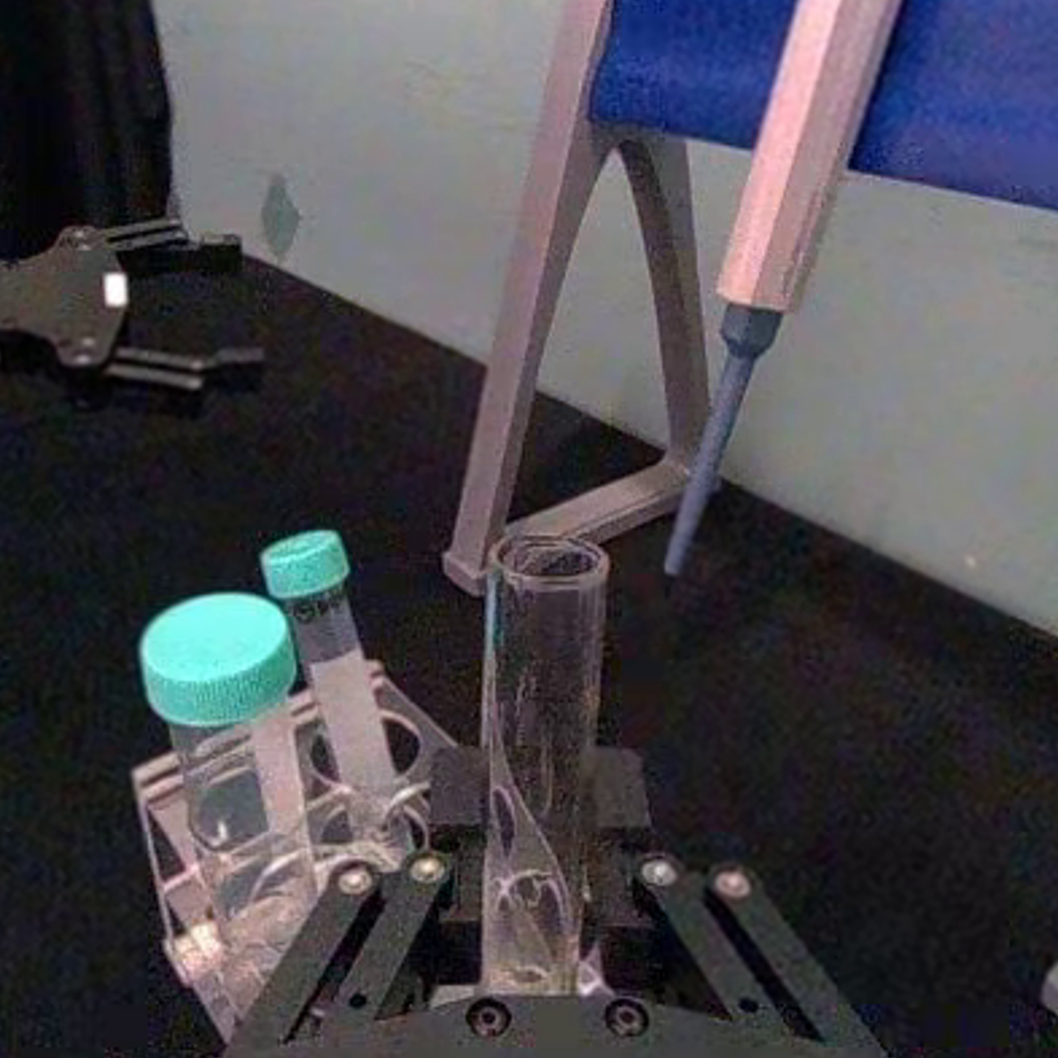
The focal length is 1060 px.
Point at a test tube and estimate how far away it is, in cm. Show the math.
Pixel: (520, 903)
Endpoints: (487, 761), (586, 768)
Apparent size = √((586 − 487)² + (768 − 761)²) = 99 px
True size ≈ 1.4 cm
Depth = focal length × true size ÷ apparent size = 1060 × 1.4 ÷ 99 = 15.0 cm
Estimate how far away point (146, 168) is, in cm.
100.5
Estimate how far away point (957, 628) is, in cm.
45.3
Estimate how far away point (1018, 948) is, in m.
0.315
